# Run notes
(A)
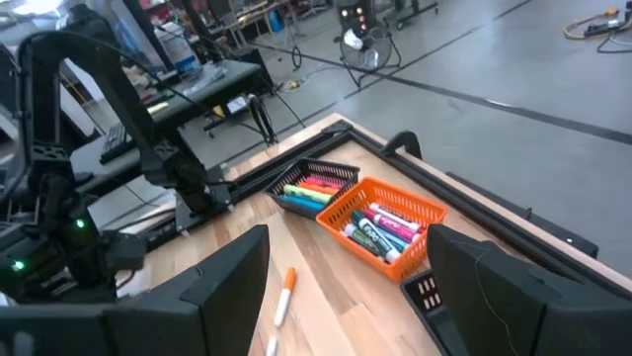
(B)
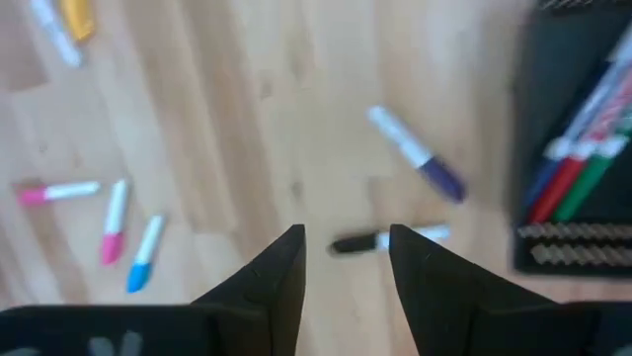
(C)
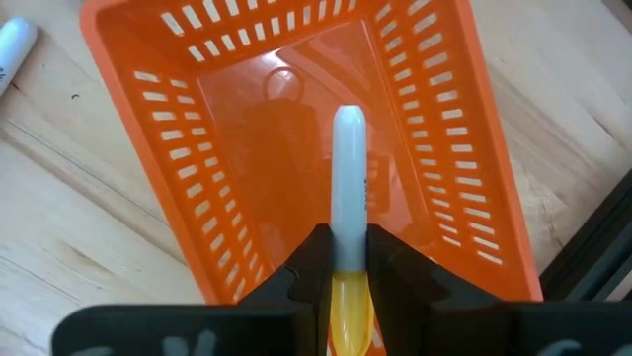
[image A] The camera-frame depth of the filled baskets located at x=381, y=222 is 0.465 metres.
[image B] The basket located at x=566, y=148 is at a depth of 0.191 metres.
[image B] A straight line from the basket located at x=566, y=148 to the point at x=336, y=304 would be 0.196 metres long.
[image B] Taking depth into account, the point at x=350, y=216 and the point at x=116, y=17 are 0.227 metres apart.
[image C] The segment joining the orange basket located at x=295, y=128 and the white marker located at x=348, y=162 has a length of 0.061 metres.
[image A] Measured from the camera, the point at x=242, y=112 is 3.632 metres away.
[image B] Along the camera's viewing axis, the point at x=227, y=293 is 0.062 metres out.
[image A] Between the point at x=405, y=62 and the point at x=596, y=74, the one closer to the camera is the point at x=596, y=74.
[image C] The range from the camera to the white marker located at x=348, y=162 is 0.099 metres.
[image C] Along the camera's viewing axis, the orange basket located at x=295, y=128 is 0.154 metres out.
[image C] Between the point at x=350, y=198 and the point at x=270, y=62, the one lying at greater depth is the point at x=270, y=62.
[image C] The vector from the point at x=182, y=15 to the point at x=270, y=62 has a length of 0.051 metres.
